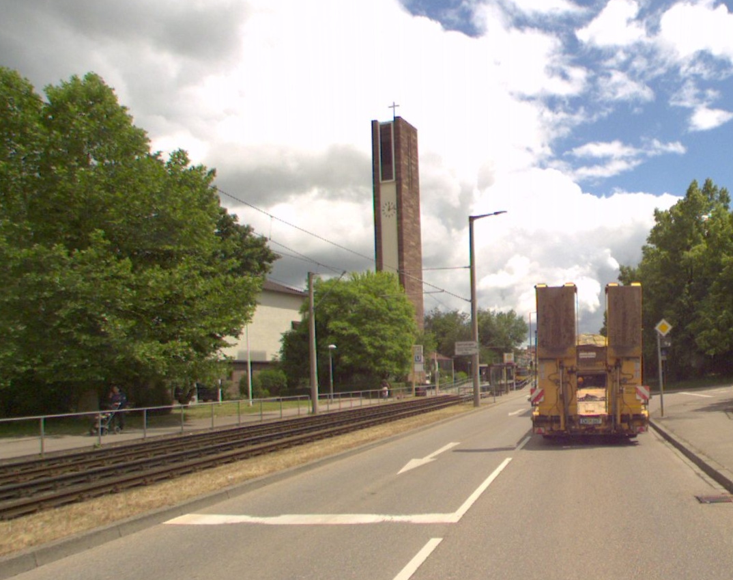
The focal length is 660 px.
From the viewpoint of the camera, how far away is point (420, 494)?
865cm

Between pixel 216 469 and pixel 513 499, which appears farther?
pixel 216 469

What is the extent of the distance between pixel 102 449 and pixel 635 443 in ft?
47.8

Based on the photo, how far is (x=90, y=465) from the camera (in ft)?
53.4

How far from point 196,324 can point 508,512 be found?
2260 cm

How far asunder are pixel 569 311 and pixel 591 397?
4.46 meters

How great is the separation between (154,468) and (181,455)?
136cm

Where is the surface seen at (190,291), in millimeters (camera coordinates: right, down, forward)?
(-6311, 207, 29161)

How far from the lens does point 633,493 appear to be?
25.0 ft

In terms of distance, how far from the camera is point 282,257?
36233 millimetres

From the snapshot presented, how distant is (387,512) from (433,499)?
779mm

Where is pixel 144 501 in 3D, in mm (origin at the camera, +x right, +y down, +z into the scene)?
(-2659, 2697, 9368)

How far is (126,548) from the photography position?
688cm

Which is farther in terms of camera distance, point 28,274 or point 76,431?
point 28,274

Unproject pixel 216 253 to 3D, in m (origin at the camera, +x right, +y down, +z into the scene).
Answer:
(-6.03, -1.42, 32.79)

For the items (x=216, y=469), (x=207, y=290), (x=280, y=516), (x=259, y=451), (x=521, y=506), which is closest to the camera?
(x=521, y=506)

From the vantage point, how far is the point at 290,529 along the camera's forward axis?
718 cm

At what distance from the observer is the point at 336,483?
394 inches

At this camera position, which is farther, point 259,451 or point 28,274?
point 28,274

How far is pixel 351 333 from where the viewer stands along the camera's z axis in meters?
57.8

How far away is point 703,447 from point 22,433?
23.2m

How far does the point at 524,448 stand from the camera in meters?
13.3

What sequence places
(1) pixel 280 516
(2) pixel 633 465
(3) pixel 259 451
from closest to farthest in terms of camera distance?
(1) pixel 280 516 < (2) pixel 633 465 < (3) pixel 259 451
